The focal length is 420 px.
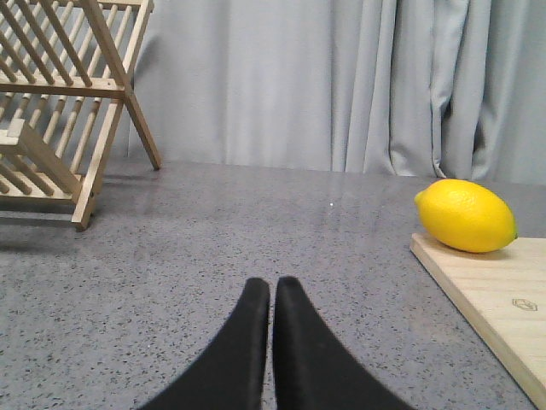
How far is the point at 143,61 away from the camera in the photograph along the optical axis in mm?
719

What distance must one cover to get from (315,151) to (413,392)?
553 millimetres

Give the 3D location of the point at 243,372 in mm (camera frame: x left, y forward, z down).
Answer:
(5, 71, 31)

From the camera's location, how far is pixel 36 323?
0.290m

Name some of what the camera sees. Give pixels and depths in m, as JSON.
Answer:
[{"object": "wooden dish rack", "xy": [62, 102], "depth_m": 0.543}, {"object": "lemon", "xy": [467, 216], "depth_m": 0.376}]

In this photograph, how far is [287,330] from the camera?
0.287ft

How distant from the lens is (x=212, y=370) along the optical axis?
7.1 cm

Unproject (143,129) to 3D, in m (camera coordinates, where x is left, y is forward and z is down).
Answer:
(0.187, 0.608, -0.084)

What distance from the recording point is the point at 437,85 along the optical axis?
707 millimetres

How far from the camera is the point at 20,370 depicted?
0.246 metres

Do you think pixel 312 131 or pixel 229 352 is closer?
pixel 229 352

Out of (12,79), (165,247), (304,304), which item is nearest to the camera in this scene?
(304,304)

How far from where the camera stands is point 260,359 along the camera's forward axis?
0.253ft

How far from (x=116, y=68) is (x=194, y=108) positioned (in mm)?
266

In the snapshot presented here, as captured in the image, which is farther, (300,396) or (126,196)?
(126,196)

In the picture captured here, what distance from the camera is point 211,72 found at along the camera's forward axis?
73.7cm

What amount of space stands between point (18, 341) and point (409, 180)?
0.623 meters

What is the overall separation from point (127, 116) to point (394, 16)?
485 mm
